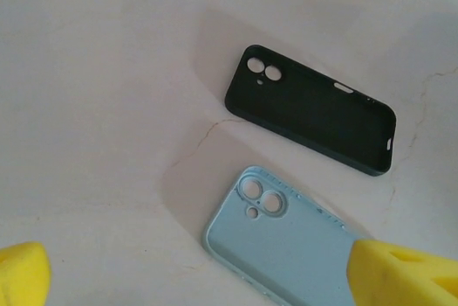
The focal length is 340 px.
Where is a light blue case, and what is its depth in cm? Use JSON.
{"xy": [288, 246], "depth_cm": 24.3}
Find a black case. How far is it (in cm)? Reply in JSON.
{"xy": [310, 108], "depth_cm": 30.1}
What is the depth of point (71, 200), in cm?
23.2
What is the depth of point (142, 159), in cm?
25.4
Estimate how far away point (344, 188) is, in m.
0.275
